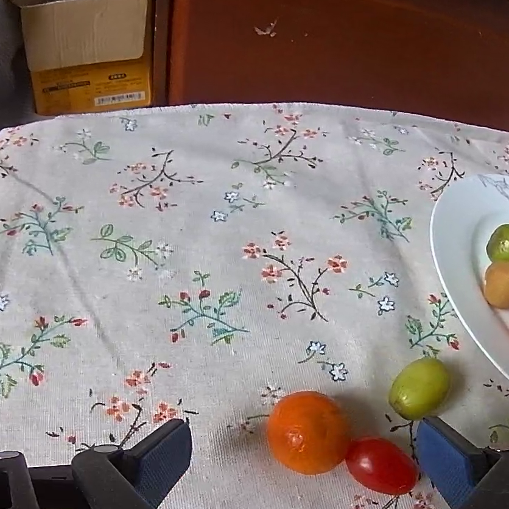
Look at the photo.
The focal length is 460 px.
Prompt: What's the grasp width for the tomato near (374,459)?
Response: 2.0 centimetres

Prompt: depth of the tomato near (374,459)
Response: 16.9 centimetres

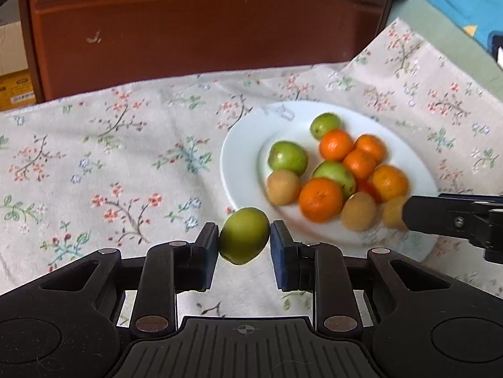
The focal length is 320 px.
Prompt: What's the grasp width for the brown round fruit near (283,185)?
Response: 2.5 centimetres

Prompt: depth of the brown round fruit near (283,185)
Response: 23.1 centimetres

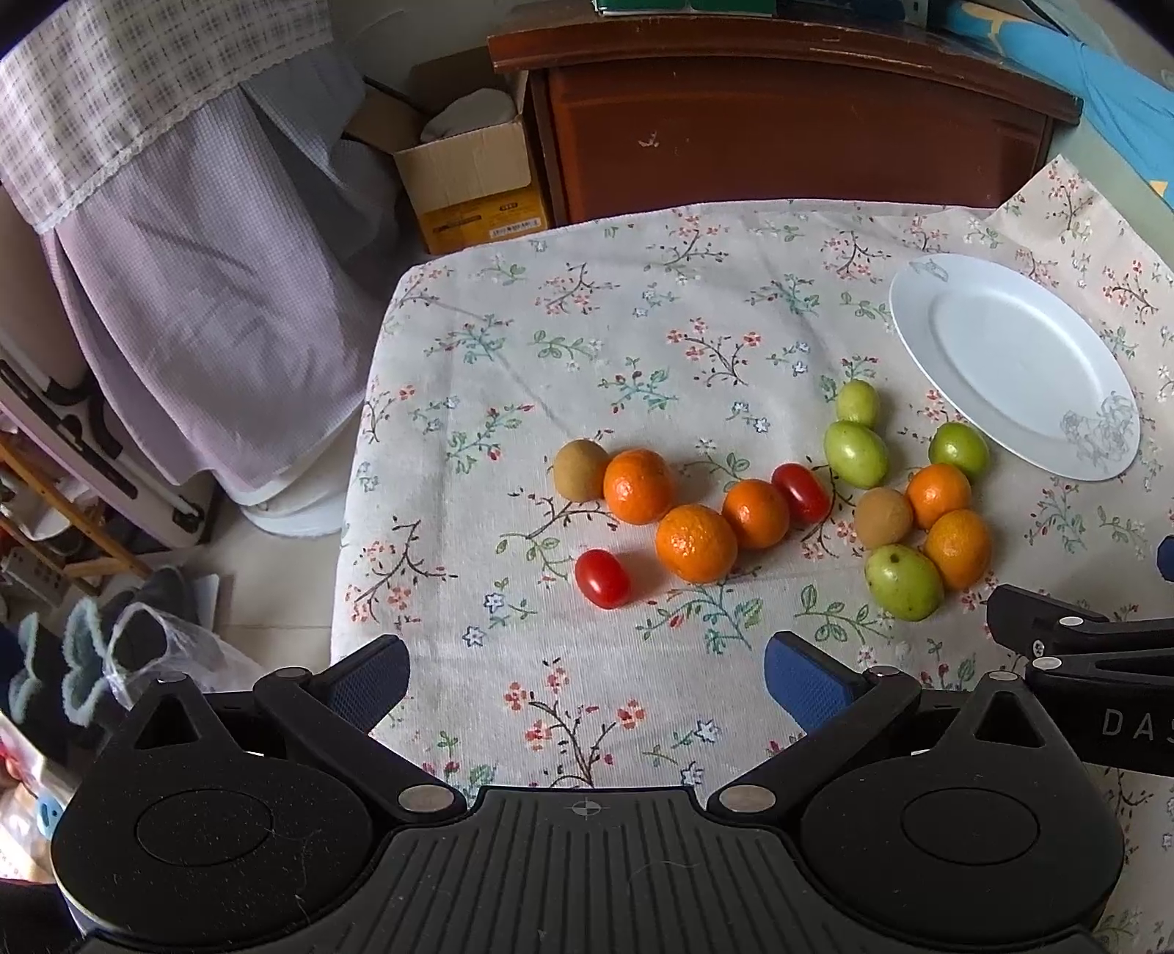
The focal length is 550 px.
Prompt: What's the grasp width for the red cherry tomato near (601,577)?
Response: 2.6 centimetres

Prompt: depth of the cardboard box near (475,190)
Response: 45.3 centimetres

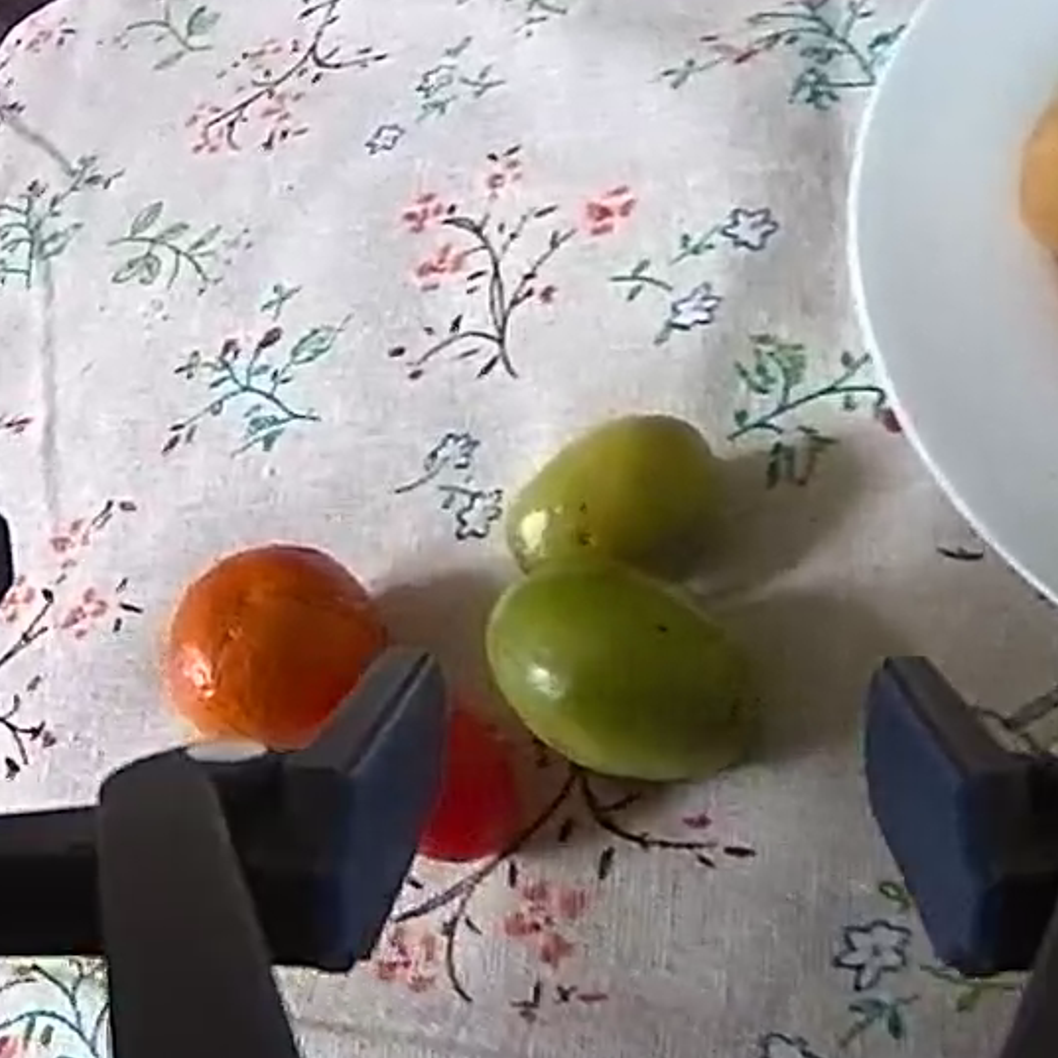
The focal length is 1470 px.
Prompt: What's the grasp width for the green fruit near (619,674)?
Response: 3.3 centimetres

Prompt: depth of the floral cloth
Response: 29.6 centimetres

